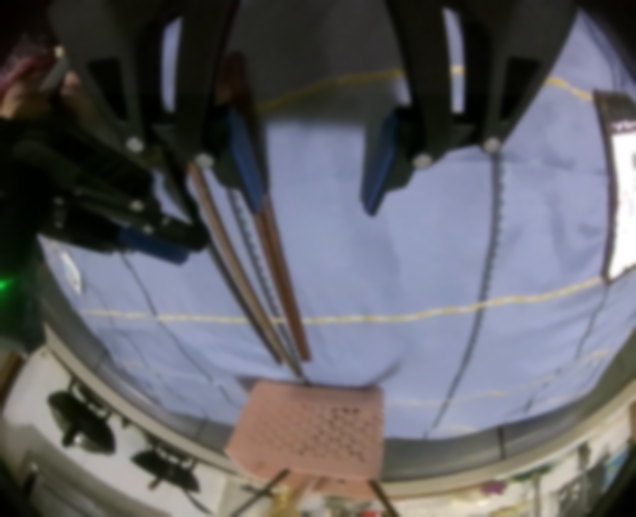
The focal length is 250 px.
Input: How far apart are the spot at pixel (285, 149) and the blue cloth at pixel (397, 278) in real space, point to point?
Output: about 106 millimetres
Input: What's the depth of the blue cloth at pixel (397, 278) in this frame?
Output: about 154 millimetres
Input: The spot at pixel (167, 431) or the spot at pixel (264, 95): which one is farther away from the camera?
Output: the spot at pixel (167, 431)
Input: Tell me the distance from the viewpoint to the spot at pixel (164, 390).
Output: about 447 millimetres
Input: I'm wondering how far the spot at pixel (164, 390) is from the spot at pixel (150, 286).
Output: about 398 millimetres
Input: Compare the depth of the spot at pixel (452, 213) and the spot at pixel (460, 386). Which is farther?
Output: the spot at pixel (460, 386)
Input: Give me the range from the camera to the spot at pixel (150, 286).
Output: about 224 millimetres
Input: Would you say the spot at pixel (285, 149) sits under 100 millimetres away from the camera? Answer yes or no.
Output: no
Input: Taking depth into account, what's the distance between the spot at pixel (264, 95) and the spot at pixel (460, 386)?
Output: about 309 millimetres
